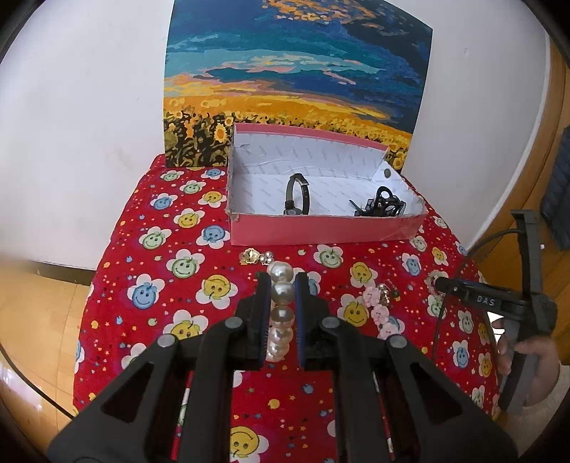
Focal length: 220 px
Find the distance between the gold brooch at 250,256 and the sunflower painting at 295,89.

about 27.6 cm

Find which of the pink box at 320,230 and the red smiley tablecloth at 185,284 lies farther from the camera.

the pink box

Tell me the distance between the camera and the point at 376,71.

about 29.8 cm

